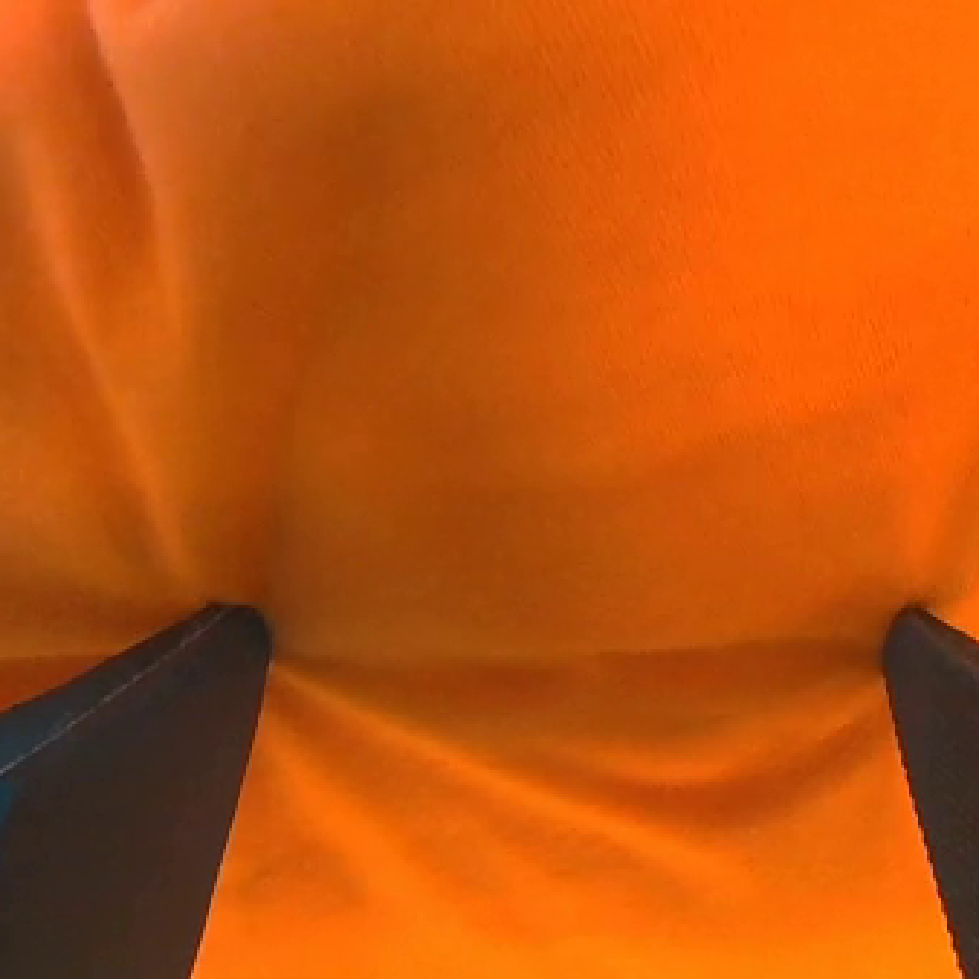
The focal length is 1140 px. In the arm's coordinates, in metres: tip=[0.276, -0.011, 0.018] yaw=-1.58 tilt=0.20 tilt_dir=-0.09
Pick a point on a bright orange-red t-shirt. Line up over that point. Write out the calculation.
Bright orange-red t-shirt: at (577, 247)
Spot straight below the gripper: (566, 628)
Offset right in the image ≈ 0.001 m
Offset up in the image ≈ 0.055 m
Image right, in the arm's axes = (cos(yaw), sin(yaw)) = (cos(-1.58), sin(-1.58)) = (-0.009, -1.000)
Image up, in the arm's axes = (-sin(yaw), cos(yaw)) = (1.000, -0.009)
Move = offset right × image right + offset up × image up = 0.001 × (-0.009, -1.000) + 0.055 × (1.000, -0.009) = (0.055, -0.001) m
Goal = tip + move = (0.276, -0.011) + (0.055, -0.001) = (0.331, -0.012) m
Length of the move = √(0.055² + (-0.001)²) = 0.055 m
Lined up already (within 0.02 m)? 0.055 ≥ 0.02, so no
